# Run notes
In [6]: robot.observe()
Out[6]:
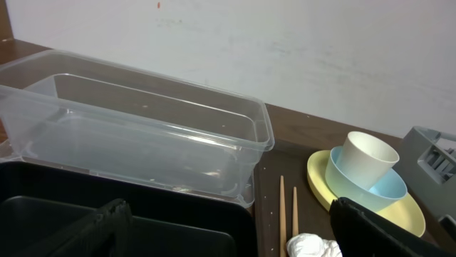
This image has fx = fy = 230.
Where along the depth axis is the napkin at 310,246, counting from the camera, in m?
0.242 m
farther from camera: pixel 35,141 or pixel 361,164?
pixel 361,164
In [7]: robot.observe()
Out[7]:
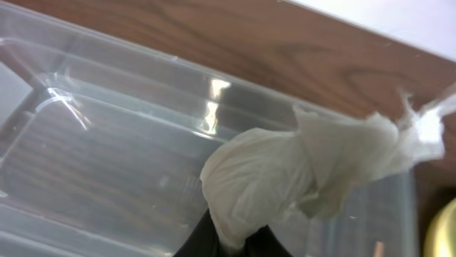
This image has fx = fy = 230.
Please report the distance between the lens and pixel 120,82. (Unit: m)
0.239 m
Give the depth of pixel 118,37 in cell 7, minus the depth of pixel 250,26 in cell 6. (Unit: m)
-0.251 m
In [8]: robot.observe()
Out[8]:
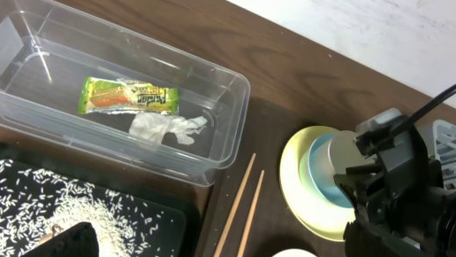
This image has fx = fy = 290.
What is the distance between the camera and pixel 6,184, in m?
0.332 m
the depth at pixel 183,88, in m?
0.442 m
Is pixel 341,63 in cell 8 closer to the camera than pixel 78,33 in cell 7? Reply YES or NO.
NO
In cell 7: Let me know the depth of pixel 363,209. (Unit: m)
0.235 m
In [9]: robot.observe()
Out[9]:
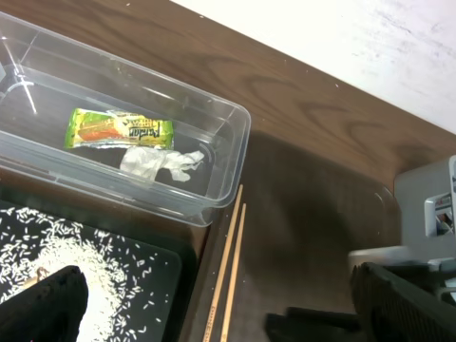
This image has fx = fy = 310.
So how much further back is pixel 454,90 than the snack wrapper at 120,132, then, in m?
0.165 m
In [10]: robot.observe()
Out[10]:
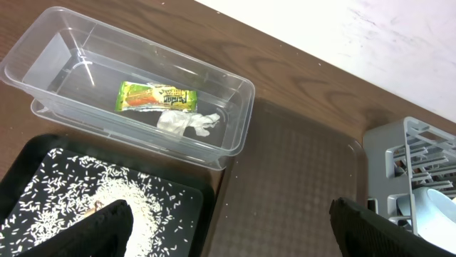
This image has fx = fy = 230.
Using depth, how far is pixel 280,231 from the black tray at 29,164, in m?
0.405 m
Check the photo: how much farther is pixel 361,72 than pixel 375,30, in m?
0.110 m
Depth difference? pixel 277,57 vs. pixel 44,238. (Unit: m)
0.495 m
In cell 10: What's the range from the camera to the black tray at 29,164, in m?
0.329 m
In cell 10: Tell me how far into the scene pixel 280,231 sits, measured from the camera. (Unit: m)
0.404 m
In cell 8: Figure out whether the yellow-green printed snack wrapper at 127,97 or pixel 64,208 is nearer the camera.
pixel 64,208
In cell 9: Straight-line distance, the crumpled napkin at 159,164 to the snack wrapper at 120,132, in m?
0.069 m
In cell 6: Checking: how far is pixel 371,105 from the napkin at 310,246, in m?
0.506 m
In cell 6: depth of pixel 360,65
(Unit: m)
0.561 m
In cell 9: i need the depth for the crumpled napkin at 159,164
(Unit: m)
0.399 m
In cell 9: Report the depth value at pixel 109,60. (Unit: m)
0.352 m
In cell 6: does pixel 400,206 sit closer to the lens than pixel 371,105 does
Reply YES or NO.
YES
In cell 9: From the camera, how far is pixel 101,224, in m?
0.370 m
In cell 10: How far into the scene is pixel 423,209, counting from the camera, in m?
0.401 m
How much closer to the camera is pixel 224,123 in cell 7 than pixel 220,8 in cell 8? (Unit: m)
0.311 m
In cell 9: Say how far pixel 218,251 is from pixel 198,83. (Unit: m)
0.265 m
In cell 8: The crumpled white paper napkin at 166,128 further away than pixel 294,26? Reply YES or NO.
NO
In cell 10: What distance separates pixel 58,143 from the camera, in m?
0.352 m
